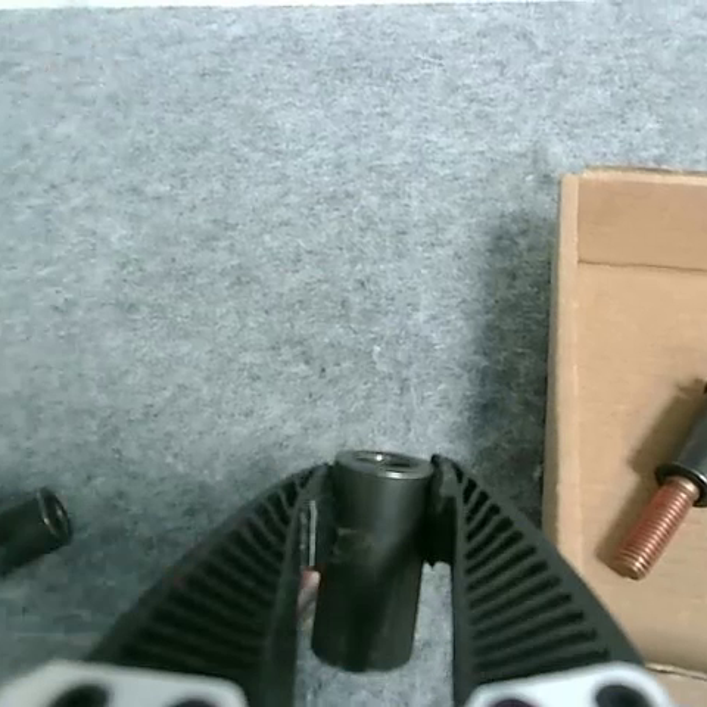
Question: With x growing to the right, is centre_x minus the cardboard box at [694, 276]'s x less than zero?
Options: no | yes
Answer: yes

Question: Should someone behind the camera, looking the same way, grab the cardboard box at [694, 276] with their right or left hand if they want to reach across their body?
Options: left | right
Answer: left

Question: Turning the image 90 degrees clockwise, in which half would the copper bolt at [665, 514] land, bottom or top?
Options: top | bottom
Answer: bottom

